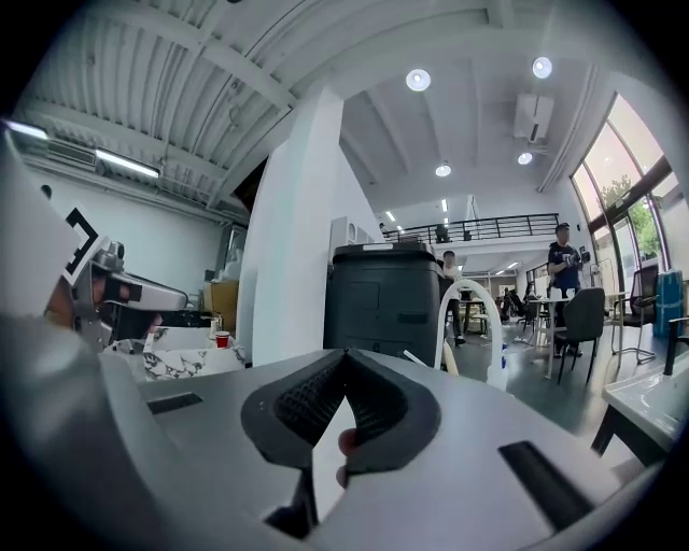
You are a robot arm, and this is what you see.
Question: Camera distance of the spot at 404,238 in meters? A rough figure will do. Leave out the unit.
Answer: 5.8

Question: In this photo, does the spot at 208,251 lie less than 2 m from the point the shot was taken from?
Answer: no

Question: Give the 3D distance separating the spot at 434,132 and the spot at 404,238. (in meters) A rough figure will do. Leave out the unit.
Answer: 3.6

Question: Find the depth of the spot at 284,355. (in meters) A rough figure will do. Leave out the unit.
Answer: 0.5

Question: closer to camera: the spot at 434,132 or the spot at 195,260?
Answer: spot at 195,260

Question: In the actual world, the spot at 438,149 is how far from the spot at 443,221 in meters? A rough figure will do. Leave out the unit.
Answer: 2.7

